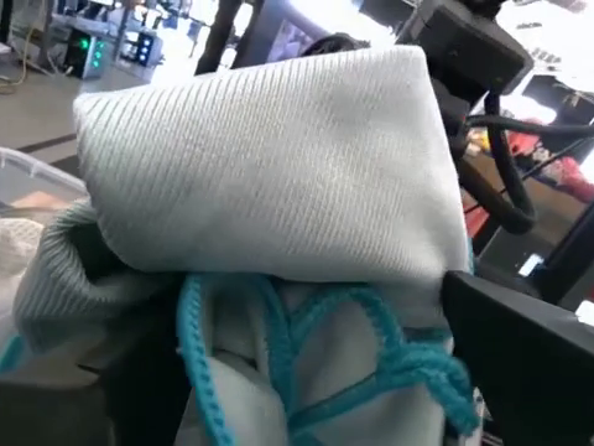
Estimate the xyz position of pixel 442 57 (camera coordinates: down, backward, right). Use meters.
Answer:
(-0.080, -0.197, 0.071)

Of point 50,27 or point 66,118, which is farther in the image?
point 50,27

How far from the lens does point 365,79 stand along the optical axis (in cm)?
8.8

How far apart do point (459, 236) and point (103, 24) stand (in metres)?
5.017

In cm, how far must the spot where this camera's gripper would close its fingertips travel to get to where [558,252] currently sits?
48.6

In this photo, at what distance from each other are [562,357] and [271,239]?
54 mm

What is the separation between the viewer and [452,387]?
0.090m

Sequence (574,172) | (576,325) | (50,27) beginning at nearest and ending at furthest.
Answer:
(576,325) → (574,172) → (50,27)

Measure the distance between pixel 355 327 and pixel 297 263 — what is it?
0.022 m

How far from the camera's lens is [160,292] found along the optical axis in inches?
3.40

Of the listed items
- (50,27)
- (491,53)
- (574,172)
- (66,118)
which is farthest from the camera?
(50,27)

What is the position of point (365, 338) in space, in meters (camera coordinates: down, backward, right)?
(0.026, -0.091, 0.016)

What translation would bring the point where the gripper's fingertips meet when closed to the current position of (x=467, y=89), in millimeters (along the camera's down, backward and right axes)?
(-88, -97, 79)

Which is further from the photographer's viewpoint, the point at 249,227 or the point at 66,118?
the point at 66,118

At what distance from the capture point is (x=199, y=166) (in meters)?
0.074

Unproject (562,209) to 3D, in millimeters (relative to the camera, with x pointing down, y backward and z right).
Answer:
(-58, -1810, 1188)

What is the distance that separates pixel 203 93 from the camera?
0.257 feet

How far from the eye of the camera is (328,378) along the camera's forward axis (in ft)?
0.301

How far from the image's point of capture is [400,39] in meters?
0.212

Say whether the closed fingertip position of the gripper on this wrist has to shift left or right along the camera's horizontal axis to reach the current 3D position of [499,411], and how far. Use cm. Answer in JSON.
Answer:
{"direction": "right", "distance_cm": 3.5}

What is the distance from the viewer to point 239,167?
0.252ft

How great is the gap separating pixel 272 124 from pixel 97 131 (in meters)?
0.033

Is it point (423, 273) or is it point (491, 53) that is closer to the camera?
point (423, 273)

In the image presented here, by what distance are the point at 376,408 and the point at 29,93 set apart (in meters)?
4.078

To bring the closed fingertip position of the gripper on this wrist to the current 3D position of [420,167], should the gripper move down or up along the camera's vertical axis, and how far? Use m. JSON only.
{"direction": "up", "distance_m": 0.033}

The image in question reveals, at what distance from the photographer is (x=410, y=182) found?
0.091 m
